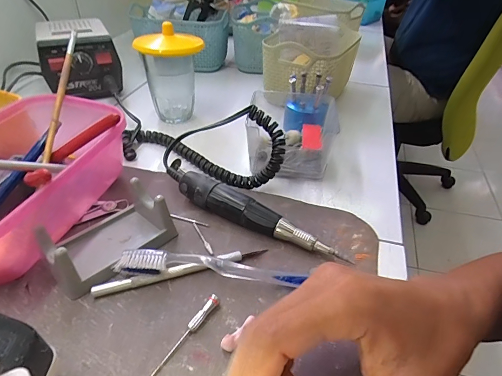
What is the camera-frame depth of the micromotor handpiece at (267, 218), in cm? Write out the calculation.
Opposite edges: (175, 180), (349, 259)
True span across the view ≈ 17.5 cm
Apparent span = √((349 - 175)² + (259 - 180)²) = 191 px
Focal length ≈ 350 px
Depth = focal length · true span / apparent span = 350 · 17.5 / 191 = 32.1 cm
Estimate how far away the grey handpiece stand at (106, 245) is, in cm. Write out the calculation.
Opposite edges: (49, 267), (167, 206)
True span across the view ≈ 10.8 cm
Apparent span = √((167 - 49)² + (267 - 206)²) = 133 px
Depth = focal length · true span / apparent span = 350 · 10.8 / 133 = 28.4 cm
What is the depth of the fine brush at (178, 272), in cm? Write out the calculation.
Opposite edges: (90, 293), (267, 249)
True span across the view ≈ 14.5 cm
Apparent span = √((267 - 90)² + (293 - 249)²) = 182 px
Depth = focal length · true span / apparent span = 350 · 14.5 / 182 = 27.9 cm
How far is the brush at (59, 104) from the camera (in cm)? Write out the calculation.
Opposite edges: (75, 30), (45, 163)
True span across the view ≈ 13.7 cm
Apparent span = √((75 - 45)² + (163 - 30)²) = 136 px
Depth = focal length · true span / apparent span = 350 · 13.7 / 136 = 35.3 cm
